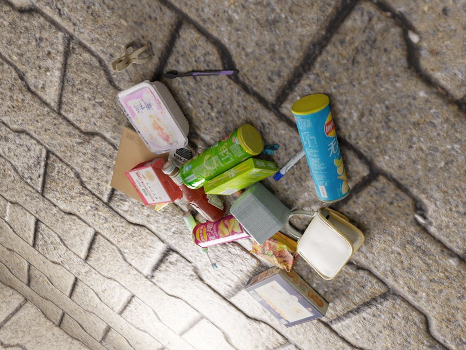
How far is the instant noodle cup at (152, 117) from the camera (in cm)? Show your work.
Opposite edges: (135, 84), (177, 149)
Real size ≈ 18.0 cm
Size in the image = √((177 − 135)² + (149 − 84)²) = 77 px
Focal length ≈ 450 px
Depth = focal length × real size / size in the image = 450 × 18.0 / 77 = 105.2 cm
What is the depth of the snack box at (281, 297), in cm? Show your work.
Opposite edges: (262, 271), (314, 319)
Real size ≈ 19.9 cm
Size in the image = √((314 − 262)² + (319 − 271)²) = 71 px
Depth = focal length × real size / size in the image = 450 × 19.9 / 71 = 126.1 cm
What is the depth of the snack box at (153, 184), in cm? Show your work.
Opposite edges: (142, 162), (165, 203)
Real size ≈ 12.2 cm
Size in the image = √((165 − 142)² + (203 − 162)²) = 47 px
Depth = focal length × real size / size in the image = 450 × 12.2 / 47 = 116.8 cm
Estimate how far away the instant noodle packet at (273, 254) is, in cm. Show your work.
Opposite edges: (252, 240), (296, 259)
Real size ≈ 12.4 cm
Size in the image = √((296 − 252)² + (259 − 240)²) = 48 px
Depth = focal length × real size / size in the image = 450 × 12.4 / 48 = 116.2 cm
